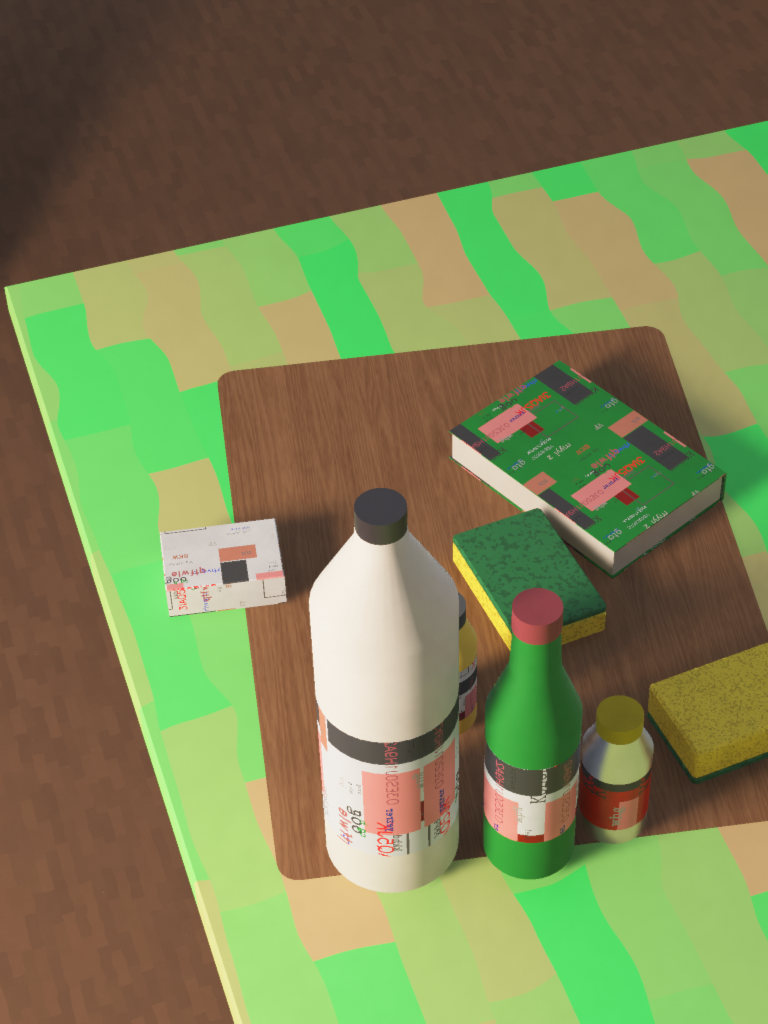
<question>From where this photo was taken, how far away is the box near (222, 567)?</question>
<answer>1.58 metres</answer>
<question>Which is further off, pixel (620, 463) or the bottle near (615, 772)?</question>
<answer>Pixel (620, 463)</answer>
<question>Tell me how far into the scene the sponge near (523, 565) sits, measured from the camera.</question>
<answer>1.58 metres</answer>
<question>Say how far the box near (222, 567) is from the sponge near (523, 565).</question>
<answer>0.22 metres</answer>
<question>How far is pixel (454, 686) from where the picture was taken?</question>
<answer>1.31 metres</answer>
